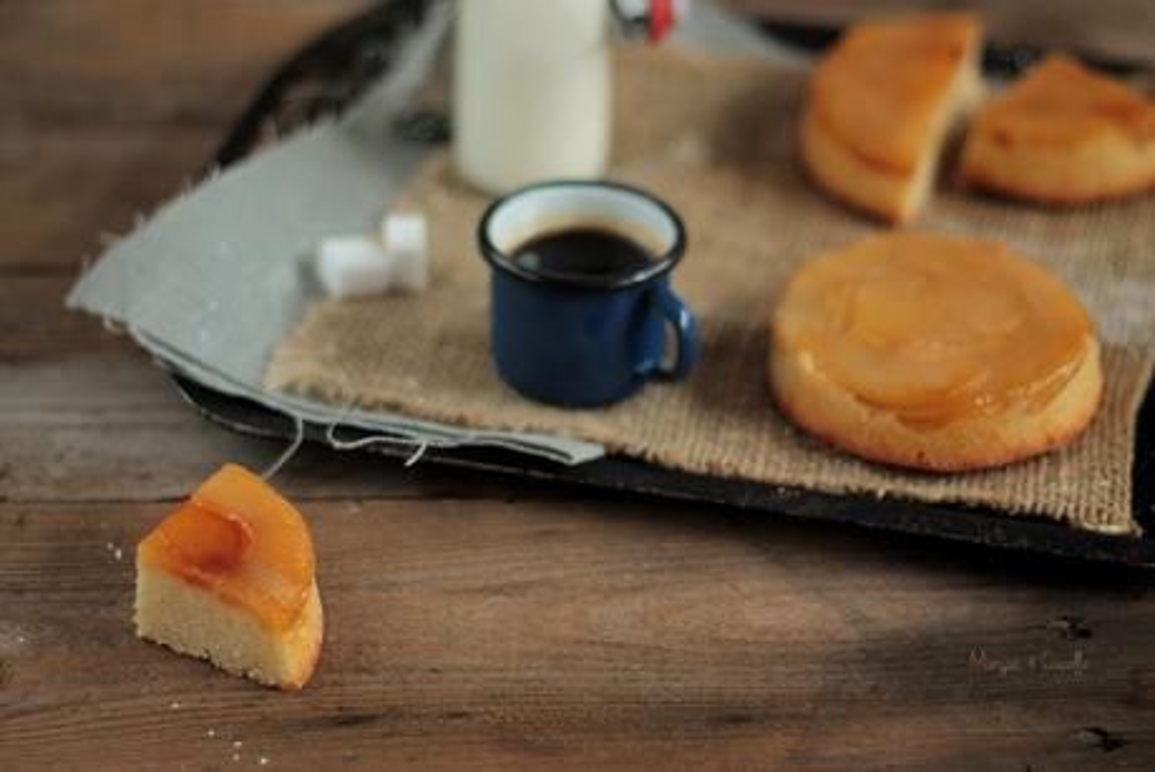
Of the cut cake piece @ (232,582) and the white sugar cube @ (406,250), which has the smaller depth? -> the cut cake piece
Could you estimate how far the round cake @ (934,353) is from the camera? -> 32.8 inches
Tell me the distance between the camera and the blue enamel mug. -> 32.8 inches
